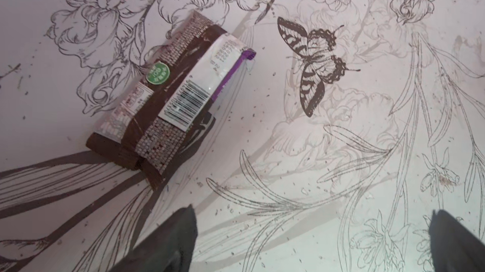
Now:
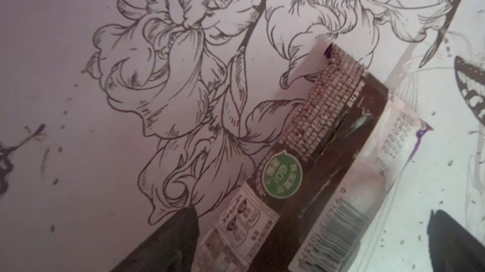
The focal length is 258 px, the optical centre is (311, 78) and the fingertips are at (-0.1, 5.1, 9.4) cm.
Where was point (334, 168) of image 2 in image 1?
[186, 66]
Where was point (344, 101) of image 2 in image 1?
[194, 35]
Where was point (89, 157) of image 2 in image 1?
[47, 79]
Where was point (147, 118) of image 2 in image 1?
[83, 58]
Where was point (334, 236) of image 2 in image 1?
[185, 100]
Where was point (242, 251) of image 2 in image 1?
[132, 109]
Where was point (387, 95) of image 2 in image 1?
[224, 33]
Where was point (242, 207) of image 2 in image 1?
[134, 90]
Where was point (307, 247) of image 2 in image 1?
[169, 104]
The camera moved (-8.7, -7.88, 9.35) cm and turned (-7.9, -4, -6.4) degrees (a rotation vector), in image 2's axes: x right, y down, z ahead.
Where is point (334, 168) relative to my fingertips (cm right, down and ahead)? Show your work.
In image 1: (186, 66)
Lens distortion: small
Corrected for the turn = (186, 66) rotated by (7.9, 4, 6.4) degrees = (209, 18)
Disparity in y = 18 − 168 = -150 px
Pixels from centre = 18 − 78 = -60 px
Depth = (focal length × move down − pixels from centre × move ahead) ÷ disparity = (258 × (-7.88) − (-60) × 9.35) ÷ (-150) = (-2033.04 − (-561)) ÷ (-150) = -1472.04 ÷ (-150) = 9.8 cm
Right of the camera ≈ 0.9 cm
Down from the camera ≈ 3.2 cm
From the fingertips = (right, down, depth) − fingertips = (0.9, 3.2, 9.8) − (-0.1, 5.1, 9.4) = (1.0, -1.9, 0.4) cm
Between the fingers? maybe
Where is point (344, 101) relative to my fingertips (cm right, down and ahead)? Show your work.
In image 1: (194, 35)
Lens distortion: small
Corrected for the turn = (194, 35) rotated by (7.9, 4, 6.4) degrees = (219, -13)
Disparity in x = 219 − 344 = -125 px
Pixels from centre = 219 − 311 = -92 px
Depth = (focal length × move right − pixels from centre × move ahead) ÷ disparity = (258 × (-8.7) − (-92) × 9.35) ÷ (-125) = (-2244.6 − (-860.2)) ÷ (-125) = -1384.4 ÷ (-125) = 11.1 cm
Right of the camera = (x − centre x) × depth ÷ focal length = (344 − 311) × 11.1 ÷ 258 = 1.4 cm
Down from the camera = (y − centre y) × depth ÷ focal length = (101 − 78) × 11.1 ÷ 258 = 1.0 cm
From the fingertips = (right, down, depth) − fingertips = (1.4, 1.0, 11.1) − (-0.1, 5.1, 9.4) = (1.5, -4.1, 1.7) cm
Between the fingers? no
